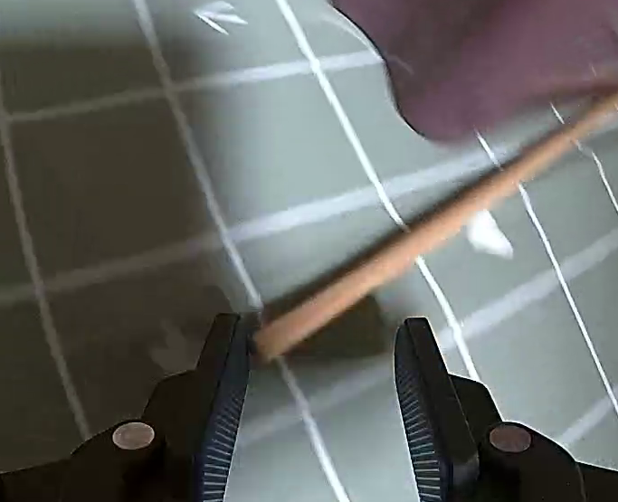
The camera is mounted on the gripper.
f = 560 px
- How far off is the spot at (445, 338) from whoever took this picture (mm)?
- The depth is 152 mm.
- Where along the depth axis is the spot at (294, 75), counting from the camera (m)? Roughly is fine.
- It's 0.17 m away.
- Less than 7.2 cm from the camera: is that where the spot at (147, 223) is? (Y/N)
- N
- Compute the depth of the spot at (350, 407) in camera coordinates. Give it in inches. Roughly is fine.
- That's 5 in.
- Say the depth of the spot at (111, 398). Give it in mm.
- Around 117 mm.
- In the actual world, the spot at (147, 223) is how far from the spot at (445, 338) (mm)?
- approx 86 mm
